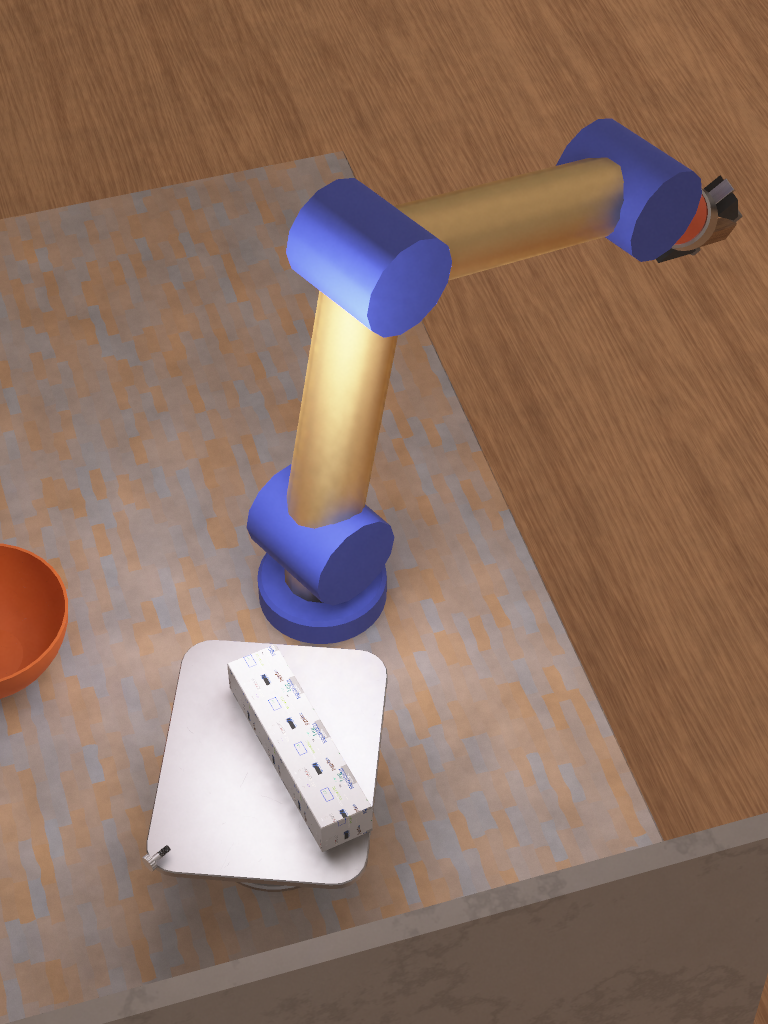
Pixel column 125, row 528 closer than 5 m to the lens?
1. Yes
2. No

1.

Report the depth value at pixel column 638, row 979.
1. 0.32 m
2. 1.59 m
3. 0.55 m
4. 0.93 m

2.

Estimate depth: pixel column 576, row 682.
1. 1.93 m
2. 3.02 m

1.

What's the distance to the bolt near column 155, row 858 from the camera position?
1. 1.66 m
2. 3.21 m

1.

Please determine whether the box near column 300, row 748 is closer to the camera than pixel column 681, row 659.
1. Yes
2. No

1.

